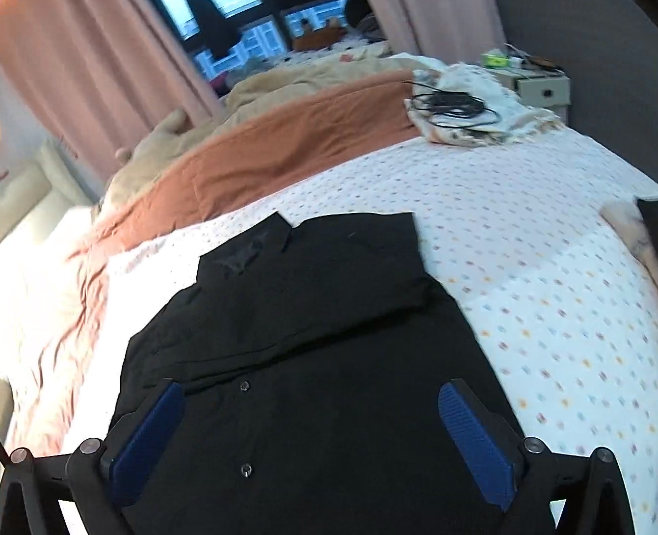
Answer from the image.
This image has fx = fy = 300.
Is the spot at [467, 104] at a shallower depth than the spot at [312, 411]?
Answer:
No.
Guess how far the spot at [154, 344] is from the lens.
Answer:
58.4 cm.
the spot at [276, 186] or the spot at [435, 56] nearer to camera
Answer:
The spot at [276, 186].
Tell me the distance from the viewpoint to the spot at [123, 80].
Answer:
110.7 cm.
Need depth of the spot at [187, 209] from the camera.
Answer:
89.1 cm.
